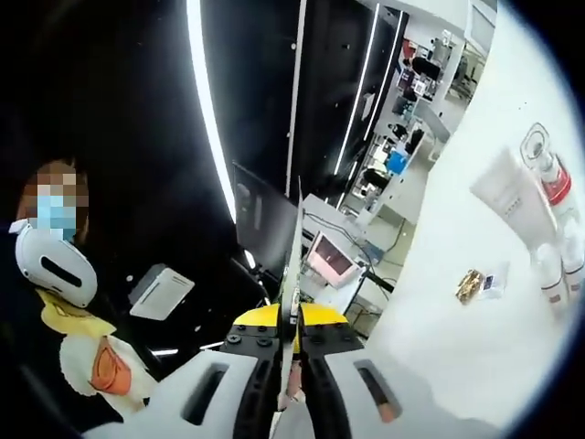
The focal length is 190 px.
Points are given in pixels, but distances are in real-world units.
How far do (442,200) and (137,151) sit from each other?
91.70 inches

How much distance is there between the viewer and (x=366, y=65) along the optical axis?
3282 mm

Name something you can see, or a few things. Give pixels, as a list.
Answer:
- white tube [512,197]
- table [457,347]
- plush toy [91,357]
- red-banded bottle [553,174]
- small gold packet [471,285]
- masked person [57,210]

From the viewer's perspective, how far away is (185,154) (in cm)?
188.2

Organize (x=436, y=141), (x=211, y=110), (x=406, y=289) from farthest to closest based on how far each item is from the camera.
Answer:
(x=436, y=141) → (x=211, y=110) → (x=406, y=289)

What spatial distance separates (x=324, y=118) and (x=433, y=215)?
3703mm

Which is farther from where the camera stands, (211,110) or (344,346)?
(211,110)

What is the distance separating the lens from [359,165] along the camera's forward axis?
5477mm

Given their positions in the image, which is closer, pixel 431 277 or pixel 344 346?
pixel 344 346

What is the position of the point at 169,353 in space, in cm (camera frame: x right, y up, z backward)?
(-305.5, -337.9, -331.3)

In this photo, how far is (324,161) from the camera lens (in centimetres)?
474.5

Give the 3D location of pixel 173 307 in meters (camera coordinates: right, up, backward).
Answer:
(-1.948, -1.460, -2.562)

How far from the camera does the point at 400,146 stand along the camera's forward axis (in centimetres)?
256.1

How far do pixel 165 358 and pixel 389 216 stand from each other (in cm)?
626.0

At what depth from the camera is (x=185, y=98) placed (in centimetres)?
147.1

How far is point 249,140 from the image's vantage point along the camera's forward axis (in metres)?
2.64

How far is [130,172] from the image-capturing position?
56.12 inches

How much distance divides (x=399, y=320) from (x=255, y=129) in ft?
9.24
